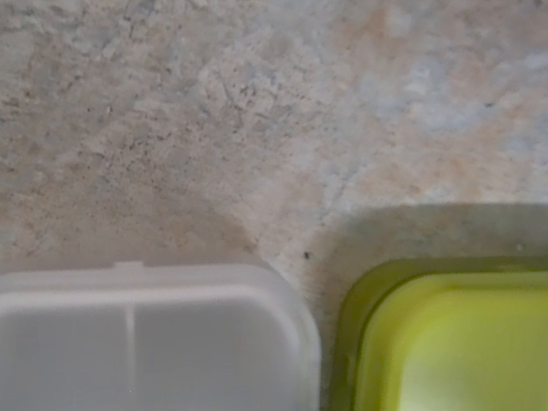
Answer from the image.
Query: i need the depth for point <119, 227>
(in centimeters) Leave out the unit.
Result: 7.9
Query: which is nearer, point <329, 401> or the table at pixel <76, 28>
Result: table at pixel <76, 28>
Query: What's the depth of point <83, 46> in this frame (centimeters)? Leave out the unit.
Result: 6.9
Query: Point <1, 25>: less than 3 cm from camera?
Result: No
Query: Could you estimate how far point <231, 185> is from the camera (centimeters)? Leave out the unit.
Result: 8.7
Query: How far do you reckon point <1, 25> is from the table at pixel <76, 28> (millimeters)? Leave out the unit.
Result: 14
